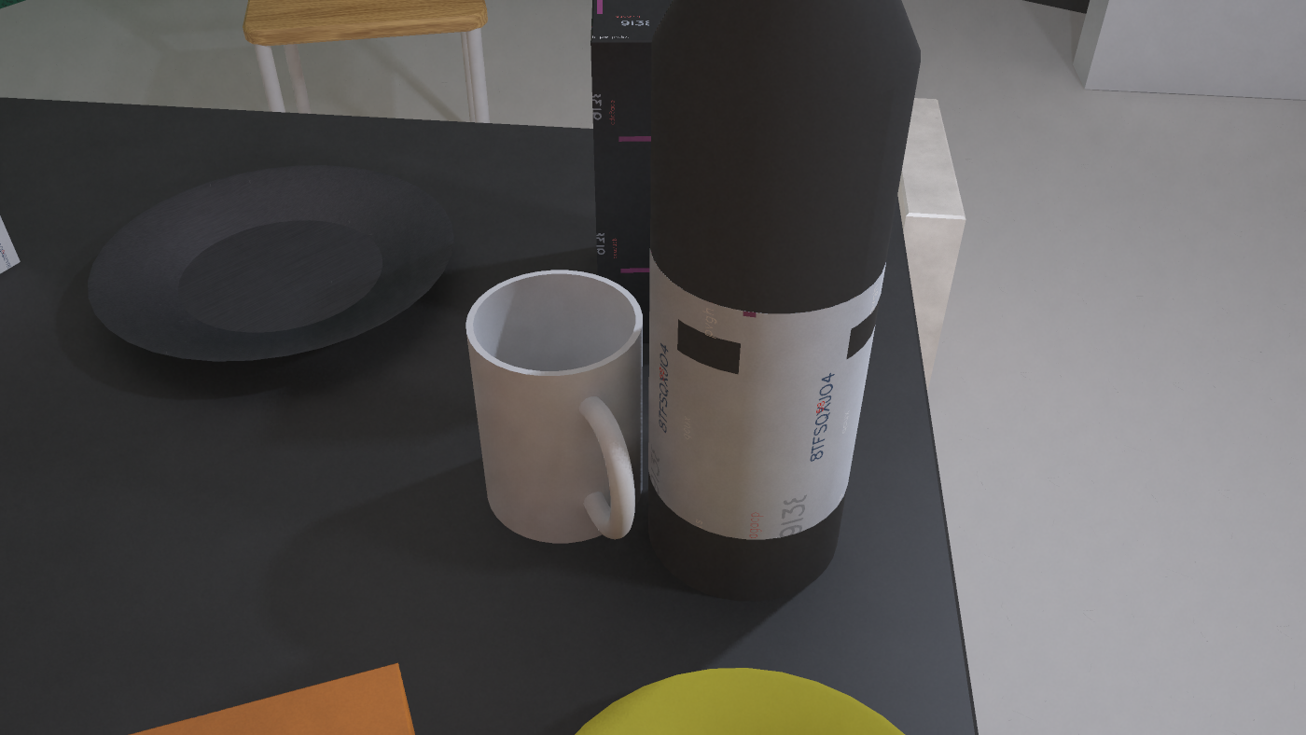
> Along the viewing direction, how far away is the mug at (562,408)?
approximately 44.2 centimetres
> does pixel (1258,269) sit further than 100 centimetres away from the lens
yes
> camera distance: pixel (1024,13) less than pixel (722,663)?
no
